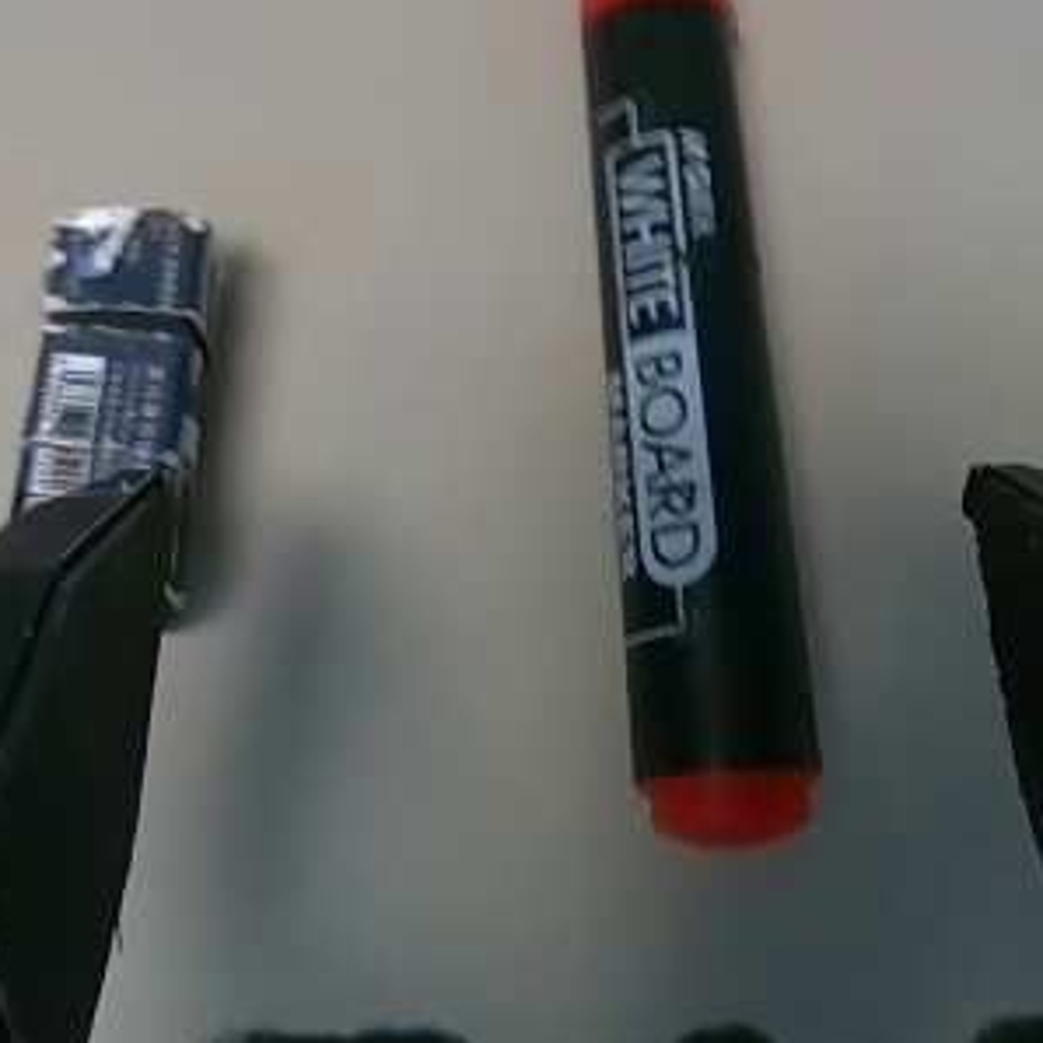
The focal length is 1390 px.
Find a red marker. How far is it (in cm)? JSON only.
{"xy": [708, 565], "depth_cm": 14.4}
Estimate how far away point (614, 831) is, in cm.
14.0
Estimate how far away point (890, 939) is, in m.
0.137
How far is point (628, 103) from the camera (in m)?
0.162
